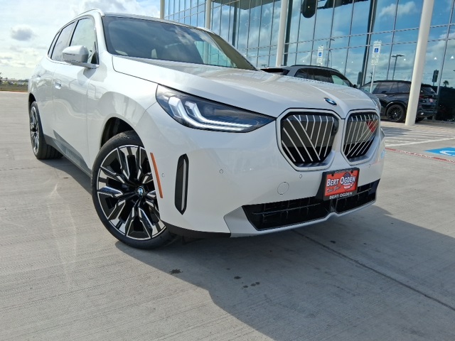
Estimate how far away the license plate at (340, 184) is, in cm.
195.6
